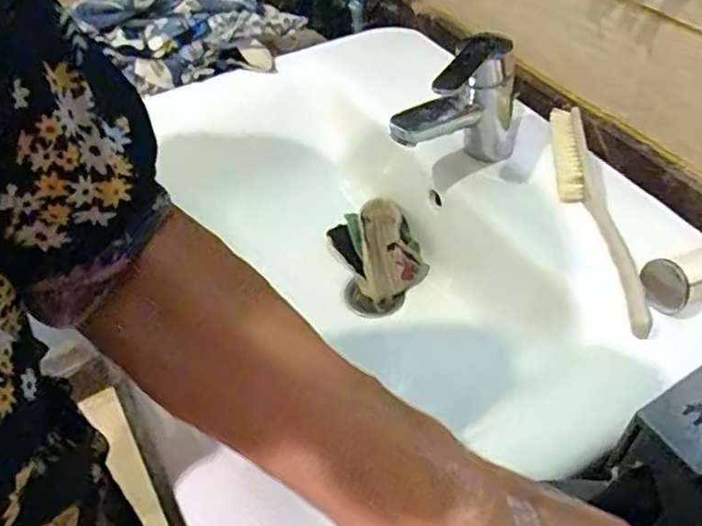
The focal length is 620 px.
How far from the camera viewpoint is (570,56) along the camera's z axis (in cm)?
63.4

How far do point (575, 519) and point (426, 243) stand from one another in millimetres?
450

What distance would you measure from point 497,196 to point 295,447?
0.364 meters

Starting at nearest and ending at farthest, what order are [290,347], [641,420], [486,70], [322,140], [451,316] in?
[290,347] < [641,420] < [486,70] < [451,316] < [322,140]

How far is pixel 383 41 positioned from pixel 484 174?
0.256m

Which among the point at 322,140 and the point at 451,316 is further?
the point at 322,140

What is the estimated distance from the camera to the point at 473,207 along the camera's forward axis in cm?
56.8

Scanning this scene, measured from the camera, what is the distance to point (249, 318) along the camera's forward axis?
0.278 meters

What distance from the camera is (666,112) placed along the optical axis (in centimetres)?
54.9

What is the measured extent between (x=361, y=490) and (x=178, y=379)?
0.099m

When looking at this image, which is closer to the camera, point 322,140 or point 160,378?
point 160,378

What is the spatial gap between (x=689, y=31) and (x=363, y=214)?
1.145ft

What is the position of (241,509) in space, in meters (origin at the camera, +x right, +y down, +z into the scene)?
(-0.063, 0.143, 0.367)

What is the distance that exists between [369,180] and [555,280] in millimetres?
252

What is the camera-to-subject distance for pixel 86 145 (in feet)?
0.849

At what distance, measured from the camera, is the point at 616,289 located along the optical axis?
0.459 meters

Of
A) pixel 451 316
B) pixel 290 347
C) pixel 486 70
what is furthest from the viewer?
pixel 451 316

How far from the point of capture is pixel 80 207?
263 mm

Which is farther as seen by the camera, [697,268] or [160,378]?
[697,268]

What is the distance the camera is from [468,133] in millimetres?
558

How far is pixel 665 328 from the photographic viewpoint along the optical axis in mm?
433

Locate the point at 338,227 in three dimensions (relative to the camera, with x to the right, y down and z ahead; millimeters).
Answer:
(-14, -39, 676)

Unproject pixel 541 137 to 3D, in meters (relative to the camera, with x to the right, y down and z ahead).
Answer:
(0.189, -0.124, 0.605)
